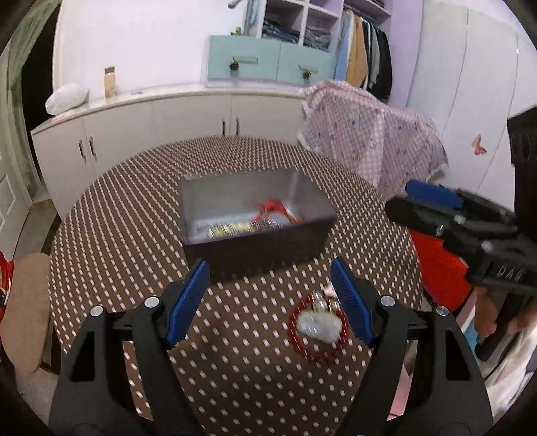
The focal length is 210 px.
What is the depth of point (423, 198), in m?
0.152
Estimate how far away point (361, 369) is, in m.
0.126
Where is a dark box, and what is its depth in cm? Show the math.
Position in the image: (234, 197)
Edge pixels: (252, 171), (262, 273)
Span in the image = √((262 - 252)² + (273 - 171)²) = 102 px
True span ≈ 11.2 cm
Depth = focal length × true span / span in the image = 210 × 11.2 / 102 = 23.1 cm
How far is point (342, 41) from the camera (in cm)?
87.6
